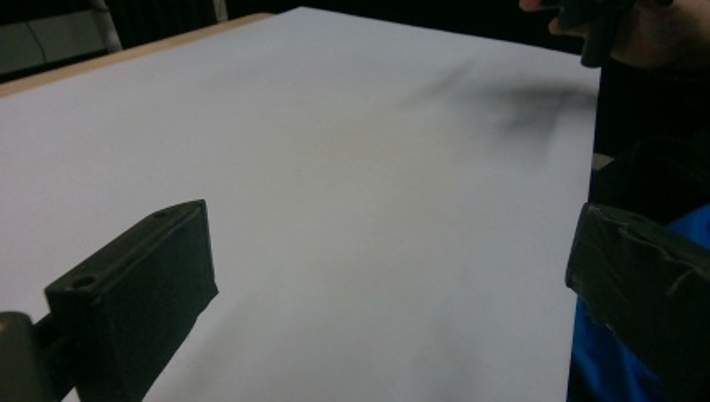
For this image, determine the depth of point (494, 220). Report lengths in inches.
9.3
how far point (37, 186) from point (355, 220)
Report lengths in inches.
8.6
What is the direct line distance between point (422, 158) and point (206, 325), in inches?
7.7
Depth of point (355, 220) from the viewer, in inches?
9.1
